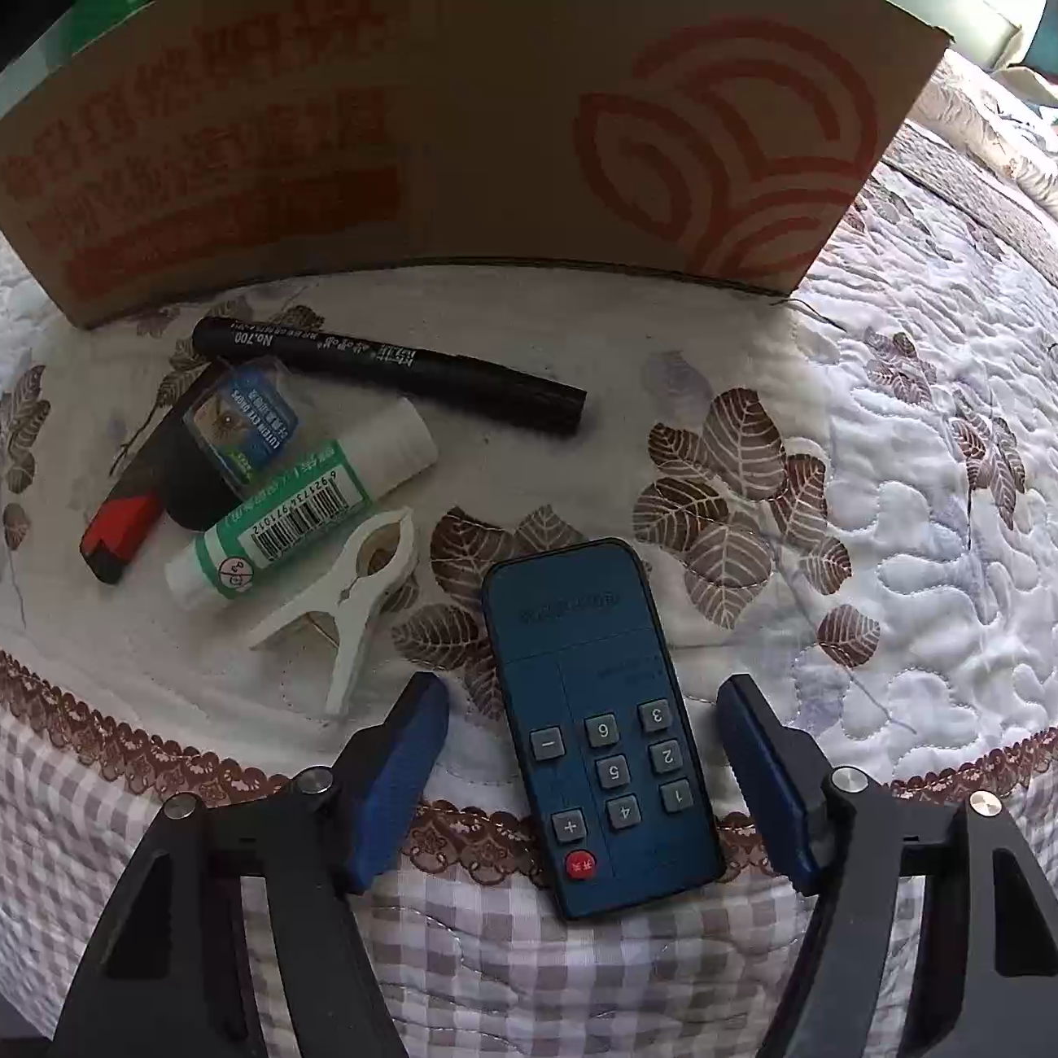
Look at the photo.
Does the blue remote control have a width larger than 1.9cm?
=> Yes
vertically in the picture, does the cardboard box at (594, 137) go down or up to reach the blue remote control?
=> Down
